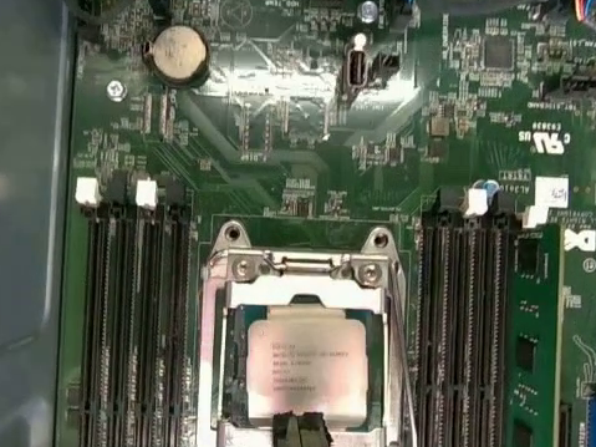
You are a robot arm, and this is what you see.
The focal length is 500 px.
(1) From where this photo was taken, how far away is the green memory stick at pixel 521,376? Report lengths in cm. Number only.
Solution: 17.7
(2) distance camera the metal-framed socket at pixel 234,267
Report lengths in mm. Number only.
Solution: 178
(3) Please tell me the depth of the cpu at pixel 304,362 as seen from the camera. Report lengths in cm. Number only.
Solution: 17.7
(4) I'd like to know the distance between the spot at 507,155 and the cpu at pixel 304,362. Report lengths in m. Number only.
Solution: 0.111
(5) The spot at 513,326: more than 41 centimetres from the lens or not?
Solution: nope
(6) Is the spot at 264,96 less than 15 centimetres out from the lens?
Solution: nope
